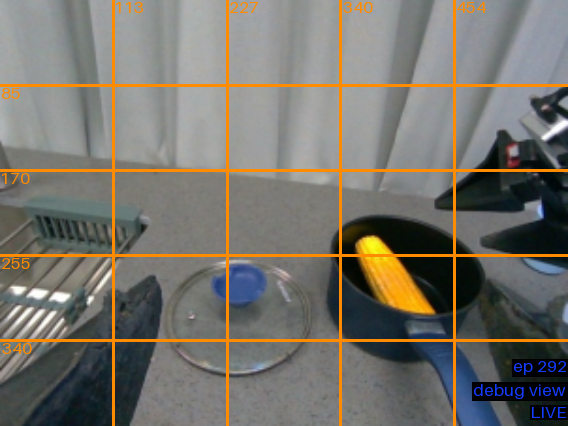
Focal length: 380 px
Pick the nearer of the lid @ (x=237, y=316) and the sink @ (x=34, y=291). lid
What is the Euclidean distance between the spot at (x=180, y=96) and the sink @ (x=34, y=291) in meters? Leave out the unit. 0.401
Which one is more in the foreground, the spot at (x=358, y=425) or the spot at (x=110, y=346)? spot at (x=110, y=346)
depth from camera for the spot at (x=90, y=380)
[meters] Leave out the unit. 0.067
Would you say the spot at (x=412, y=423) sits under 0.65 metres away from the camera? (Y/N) Y
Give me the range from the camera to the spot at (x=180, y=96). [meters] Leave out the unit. 0.687
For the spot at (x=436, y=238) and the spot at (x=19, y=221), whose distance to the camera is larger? spot at (x=19, y=221)
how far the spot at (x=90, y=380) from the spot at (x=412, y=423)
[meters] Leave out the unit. 0.365
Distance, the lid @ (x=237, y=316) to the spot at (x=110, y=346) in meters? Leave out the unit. 0.386
